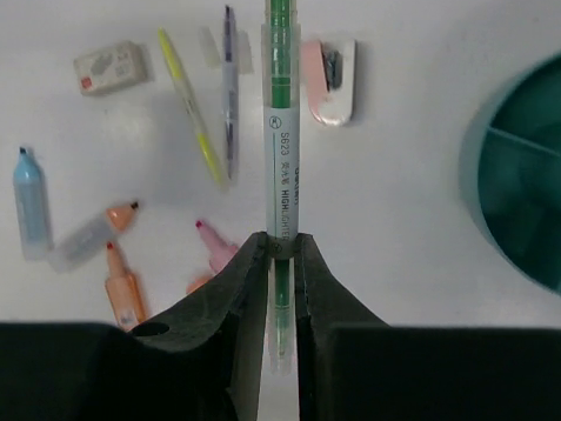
Q: Along the viewing direction, how far away is the surface at <488, 264>, in meters?
A: 0.355 m
Q: Need the farther of the surface at <472, 41> and the surface at <68, 84> from the camera.
A: The surface at <68, 84>
Q: Looking at this photo, would you say the surface at <178, 275> is nearer to the camera than the surface at <312, 4>?
A: Nope
